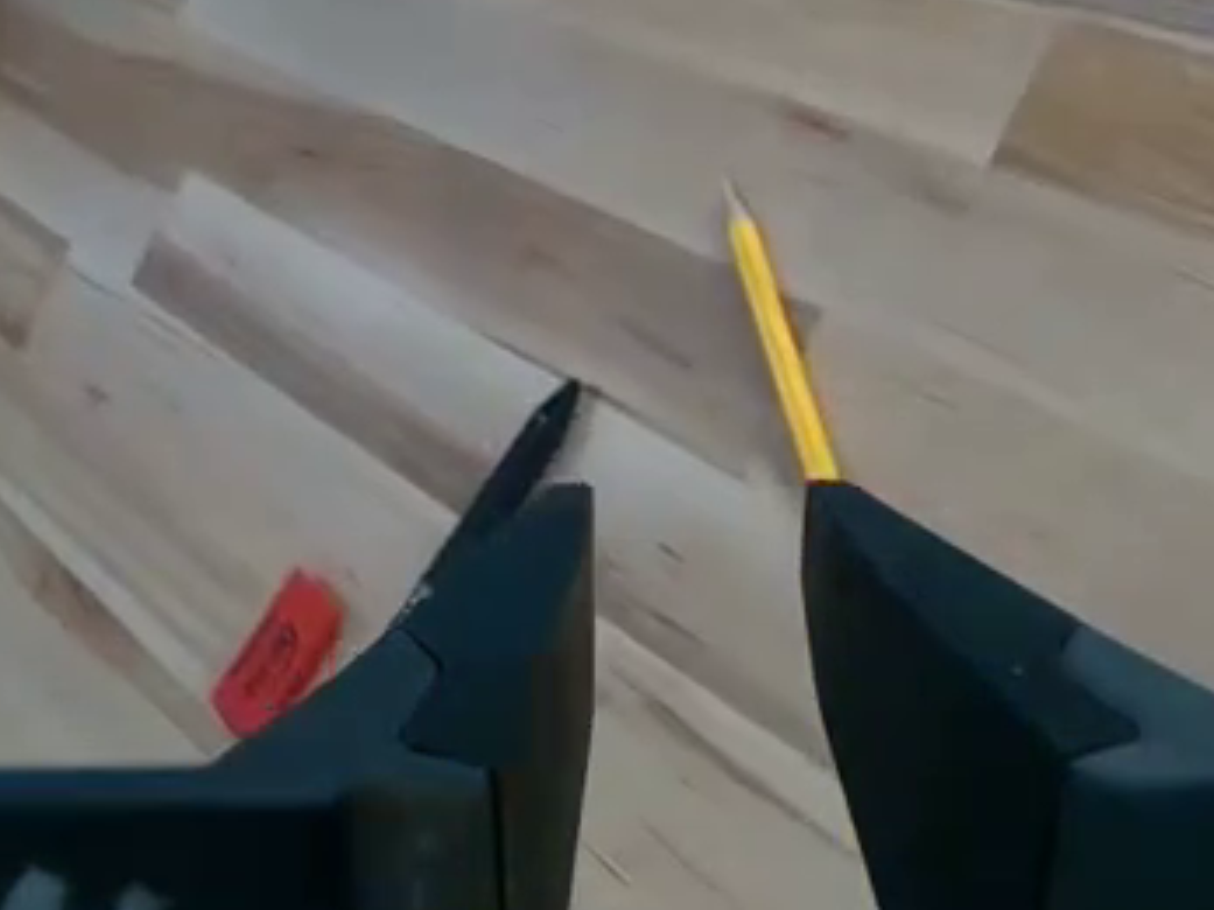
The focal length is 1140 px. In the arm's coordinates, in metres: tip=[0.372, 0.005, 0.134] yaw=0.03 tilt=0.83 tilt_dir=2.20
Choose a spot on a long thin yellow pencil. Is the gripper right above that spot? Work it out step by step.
Long thin yellow pencil: pixel (785, 365)
Spot straight below the gripper: (1038, 613)
Gap right in the image ≈ -0.047 m
Gap up in the image ≈ 0.056 m
Image right, in the arm's axes = (cos(yaw), sin(yaw)) = (cos(0.03), sin(0.03)) = (1.000, 0.030)
Image up, in the arm's axes = (-sin(yaw), cos(yaw)) = (-0.030, 1.000)
Move = gap right × image right + gap up × image up = -0.047 × (1.000, 0.030) + 0.056 × (-0.030, 1.000) = (-0.049, 0.055) m
New position = tip + move = (0.372, 0.005) + (-0.049, 0.055) = (0.323, 0.060) m
Distance to move = √((-0.049)² + 0.055²) = 0.074 m
Lined up (within 0.02 m)? 0.074 ≥ 0.02, so no
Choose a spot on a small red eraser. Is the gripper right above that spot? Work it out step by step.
Small red eraser: pixel (267, 680)
Spot straight below the gripper: (1038, 613)
Gap right in the image ≈ -0.205 m
Gap up in the image ≈ -0.013 m
Image right, in the arm's axes = (cos(yaw), sin(yaw)) = (cos(0.03), sin(0.03)) = (1.000, 0.030)
Image up, in the arm's axes = (-sin(yaw), cos(yaw)) = (-0.030, 1.000)
Move = gap right × image right + gap up × image up = -0.205 × (1.000, 0.030) + (-0.013) × (-0.030, 1.000) = (-0.205, -0.019) m
New position = tip + move = (0.372, 0.005) + (-0.205, -0.019) = (0.167, -0.014) m
Distance to move = √((-0.205)² + (-0.019)²) = 0.206 m
Lined up (within 0.02 m)? 0.206 ≥ 0.02, so no
